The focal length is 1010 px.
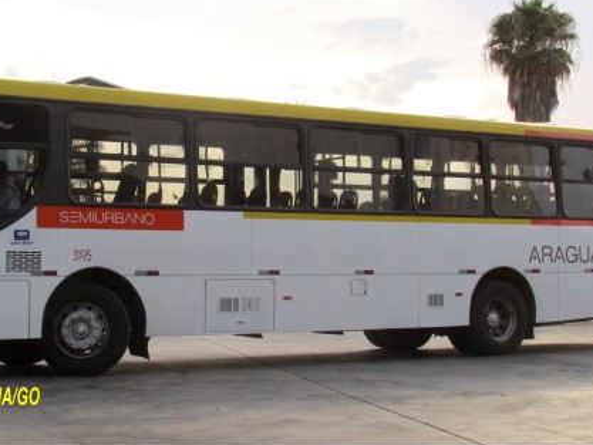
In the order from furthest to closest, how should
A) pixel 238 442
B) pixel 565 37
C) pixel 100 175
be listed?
pixel 565 37 > pixel 100 175 > pixel 238 442

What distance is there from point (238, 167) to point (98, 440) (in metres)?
5.55

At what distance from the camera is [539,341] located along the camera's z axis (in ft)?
61.9

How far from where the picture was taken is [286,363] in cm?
1407

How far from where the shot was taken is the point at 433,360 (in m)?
14.7

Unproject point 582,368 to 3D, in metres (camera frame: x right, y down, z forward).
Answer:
(3.76, 1.93, 13.51)

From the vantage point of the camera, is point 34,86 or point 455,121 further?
point 455,121

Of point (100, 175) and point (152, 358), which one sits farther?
point (152, 358)

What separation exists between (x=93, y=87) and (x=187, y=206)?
1.82 meters

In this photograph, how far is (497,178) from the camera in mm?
15110

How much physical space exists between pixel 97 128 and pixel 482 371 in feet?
18.8

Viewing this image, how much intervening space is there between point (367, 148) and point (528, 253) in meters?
3.23

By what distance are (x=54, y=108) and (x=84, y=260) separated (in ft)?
5.83

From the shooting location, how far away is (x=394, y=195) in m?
14.1

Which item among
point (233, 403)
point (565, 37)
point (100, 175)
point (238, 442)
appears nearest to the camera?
point (238, 442)

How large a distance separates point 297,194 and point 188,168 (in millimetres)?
1644

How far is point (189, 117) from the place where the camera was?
12355 mm

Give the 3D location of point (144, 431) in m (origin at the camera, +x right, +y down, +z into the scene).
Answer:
(-1.24, 1.70, 8.18)

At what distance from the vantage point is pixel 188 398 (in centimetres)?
1012

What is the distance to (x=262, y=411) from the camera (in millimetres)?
9348

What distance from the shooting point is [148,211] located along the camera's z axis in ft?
39.4

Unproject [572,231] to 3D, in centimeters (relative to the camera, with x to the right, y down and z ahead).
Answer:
(426, 13, 1587)

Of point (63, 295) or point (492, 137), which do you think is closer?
point (63, 295)
